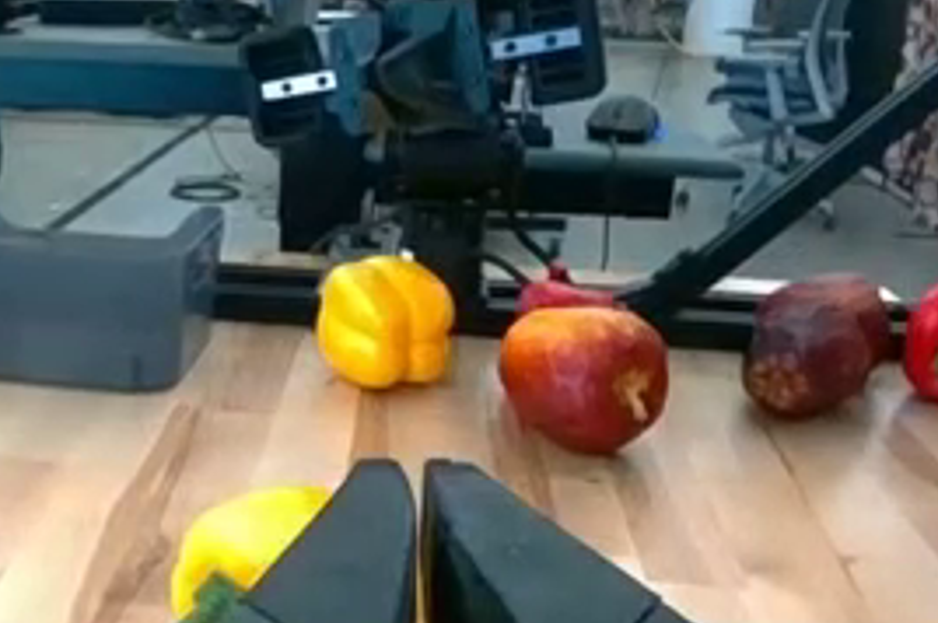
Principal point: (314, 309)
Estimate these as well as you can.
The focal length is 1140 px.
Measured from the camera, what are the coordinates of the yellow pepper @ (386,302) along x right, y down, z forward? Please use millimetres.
(41, -3, 646)

